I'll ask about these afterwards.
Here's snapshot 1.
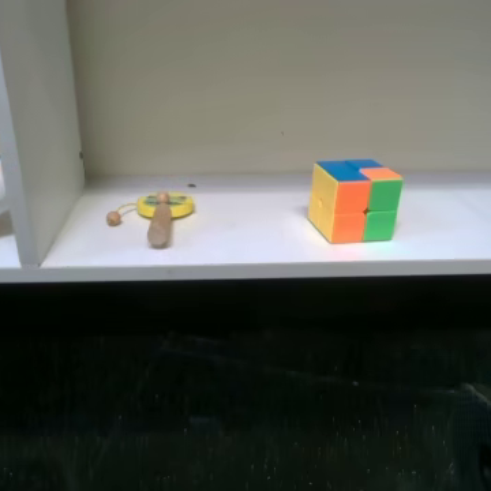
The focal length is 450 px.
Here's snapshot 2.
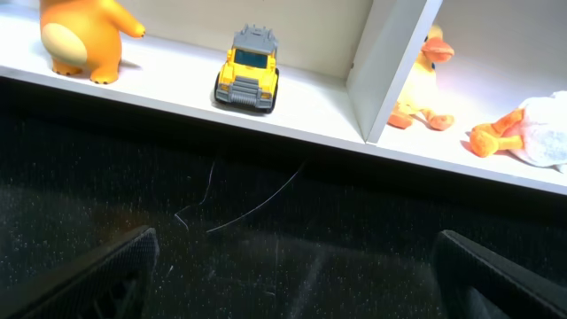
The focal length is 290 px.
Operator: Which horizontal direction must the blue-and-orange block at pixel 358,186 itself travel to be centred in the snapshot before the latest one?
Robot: left
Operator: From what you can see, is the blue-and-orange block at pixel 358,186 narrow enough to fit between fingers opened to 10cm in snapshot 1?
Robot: Yep
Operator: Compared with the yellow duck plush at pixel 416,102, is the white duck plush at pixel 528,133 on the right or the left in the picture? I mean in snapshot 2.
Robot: right
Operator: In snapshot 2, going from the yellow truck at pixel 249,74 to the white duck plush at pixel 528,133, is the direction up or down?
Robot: down
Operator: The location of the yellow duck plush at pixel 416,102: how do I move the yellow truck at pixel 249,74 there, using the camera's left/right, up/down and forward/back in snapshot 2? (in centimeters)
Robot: 19.8 right / 1.0 down / 7.7 forward
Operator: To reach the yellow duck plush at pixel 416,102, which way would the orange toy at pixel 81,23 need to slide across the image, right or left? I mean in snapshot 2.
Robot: right
